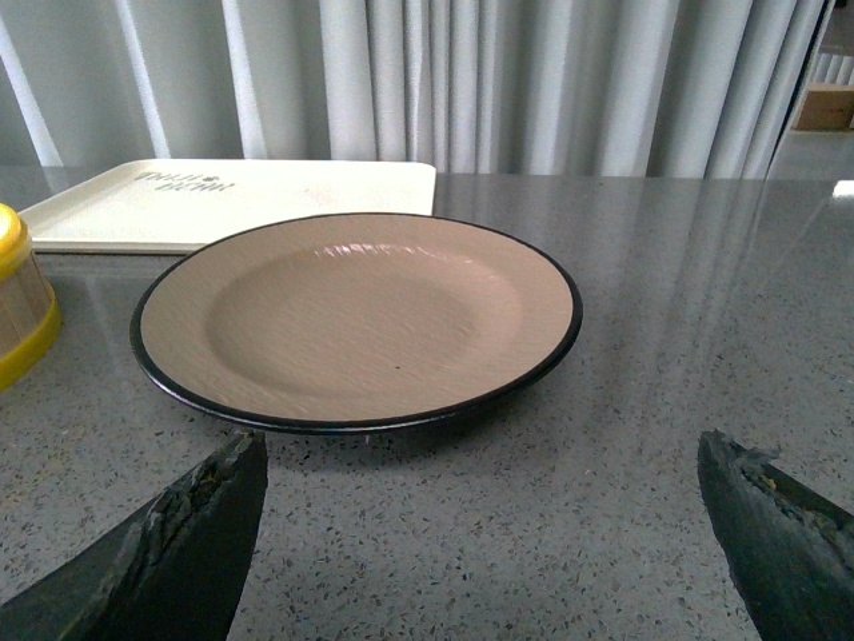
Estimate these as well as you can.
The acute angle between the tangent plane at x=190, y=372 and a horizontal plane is 25 deg.
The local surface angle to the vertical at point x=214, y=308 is 51 deg.
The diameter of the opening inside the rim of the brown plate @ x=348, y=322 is 20.6 cm.
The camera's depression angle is 29 deg.
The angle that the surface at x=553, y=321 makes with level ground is 27 deg.
